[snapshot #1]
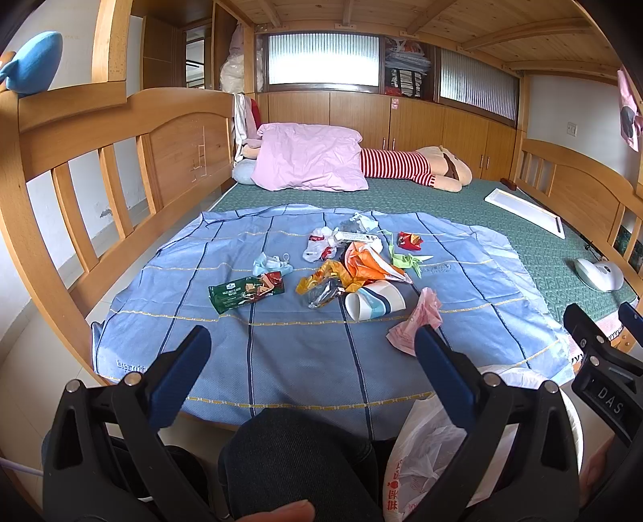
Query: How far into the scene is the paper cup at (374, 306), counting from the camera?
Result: I'd say 396 mm.
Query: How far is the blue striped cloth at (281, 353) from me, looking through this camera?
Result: The depth is 359 mm.
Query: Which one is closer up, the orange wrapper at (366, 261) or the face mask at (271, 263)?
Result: The orange wrapper is the nearer one.
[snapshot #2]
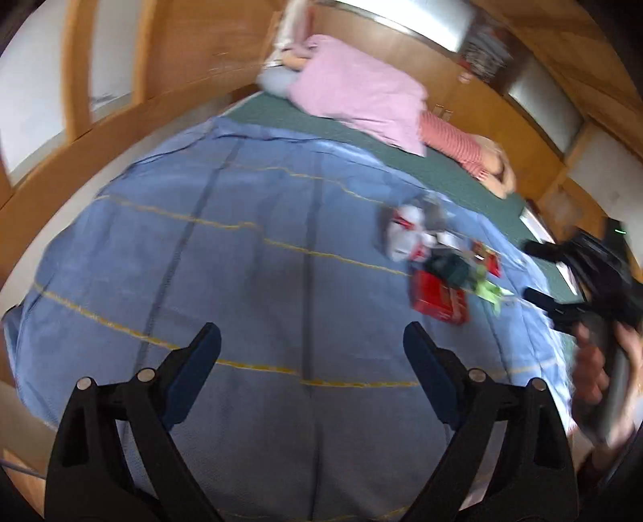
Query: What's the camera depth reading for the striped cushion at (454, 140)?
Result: About 856 mm.
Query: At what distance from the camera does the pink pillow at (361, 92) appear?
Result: The camera is 660 mm from the pink pillow at (361, 92).
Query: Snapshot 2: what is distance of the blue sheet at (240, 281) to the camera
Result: About 248 mm.
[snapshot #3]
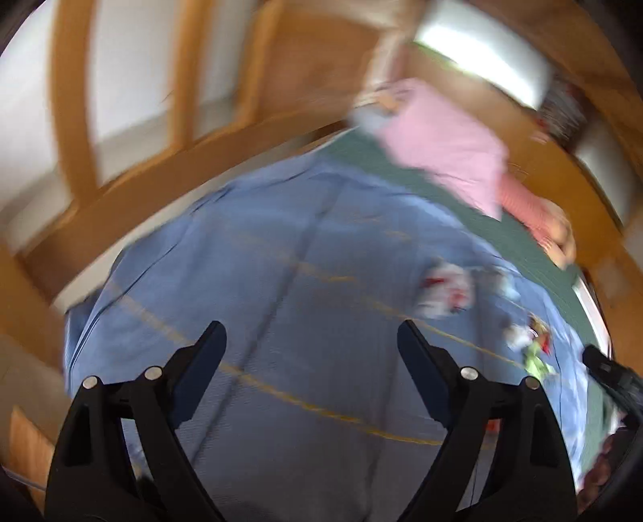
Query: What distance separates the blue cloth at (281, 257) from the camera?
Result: Looks like 320 mm.
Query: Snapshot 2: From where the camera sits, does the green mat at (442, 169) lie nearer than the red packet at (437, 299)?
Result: Nope
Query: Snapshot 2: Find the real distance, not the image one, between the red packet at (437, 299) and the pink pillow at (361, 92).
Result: Approximately 696 mm.
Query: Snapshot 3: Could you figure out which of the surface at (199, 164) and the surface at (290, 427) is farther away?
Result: The surface at (199, 164) is the more distant one.
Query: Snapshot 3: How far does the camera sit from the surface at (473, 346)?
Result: 304 mm.
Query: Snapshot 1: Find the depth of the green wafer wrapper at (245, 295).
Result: 436 mm, roughly.
